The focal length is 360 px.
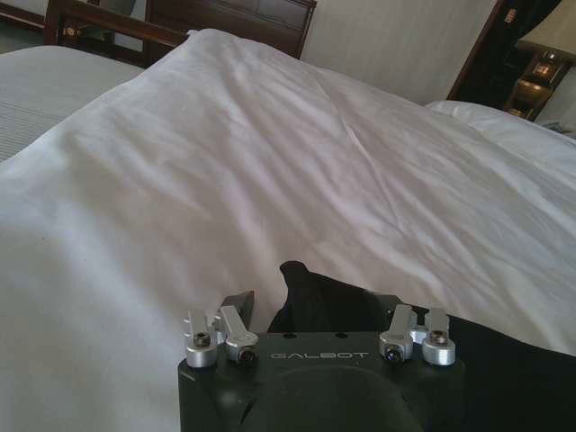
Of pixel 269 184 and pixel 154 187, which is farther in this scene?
pixel 269 184

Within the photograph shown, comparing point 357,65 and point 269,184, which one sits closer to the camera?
point 269,184

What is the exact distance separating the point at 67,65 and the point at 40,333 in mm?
1142

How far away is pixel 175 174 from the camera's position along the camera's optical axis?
321 millimetres

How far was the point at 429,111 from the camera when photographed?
134.8 centimetres

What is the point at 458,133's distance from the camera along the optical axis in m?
0.997

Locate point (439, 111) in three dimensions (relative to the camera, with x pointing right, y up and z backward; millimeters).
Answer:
(660, 482, -1554)

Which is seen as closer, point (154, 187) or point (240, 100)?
point (154, 187)

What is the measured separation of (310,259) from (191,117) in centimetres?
27.6

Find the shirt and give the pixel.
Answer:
[306, 292]

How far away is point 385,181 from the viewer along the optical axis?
18.74 inches

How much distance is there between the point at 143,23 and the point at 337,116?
97.9cm

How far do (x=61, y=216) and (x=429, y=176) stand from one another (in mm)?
522

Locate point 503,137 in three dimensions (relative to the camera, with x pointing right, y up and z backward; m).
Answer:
(0.723, 0.282, -1.191)

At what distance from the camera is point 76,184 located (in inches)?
10.13

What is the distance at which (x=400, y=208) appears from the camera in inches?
16.74

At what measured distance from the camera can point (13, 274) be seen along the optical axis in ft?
0.574

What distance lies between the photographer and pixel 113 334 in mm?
170
